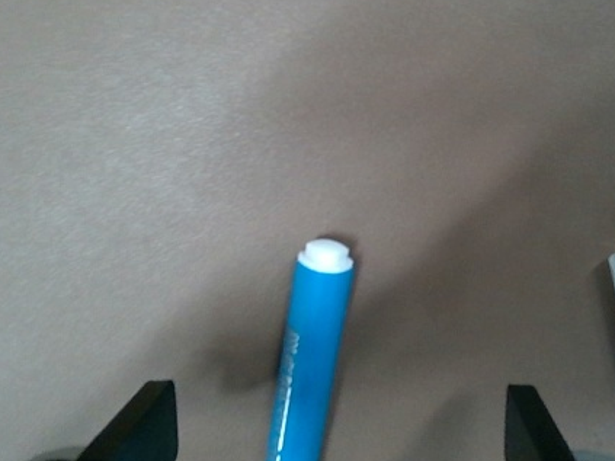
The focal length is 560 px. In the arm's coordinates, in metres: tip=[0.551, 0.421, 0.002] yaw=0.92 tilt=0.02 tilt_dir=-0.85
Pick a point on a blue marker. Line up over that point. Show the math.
Blue marker: at (320, 291)
Spot straight below the gripper: (349, 382)
Error right in the image ≈ -0.006 m
Error up in the image ≈ 0.033 m
Image right, in the arm's axes = (cos(yaw), sin(yaw)) = (cos(0.92), sin(0.92)) = (0.606, 0.796)
Image up, in the arm's axes = (-sin(yaw), cos(yaw)) = (-0.796, 0.606)
Move = error right × image right + error up × image up = -0.006 × (0.606, 0.796) + 0.033 × (-0.796, 0.606) = (-0.030, 0.015) m
New position = tip + move = (0.551, 0.421) + (-0.030, 0.015) = (0.521, 0.436) m
Distance to move = √((-0.030)² + 0.015²) = 0.034 m
Lined up already (within 0.02 m)? 0.034 ≥ 0.02, so no
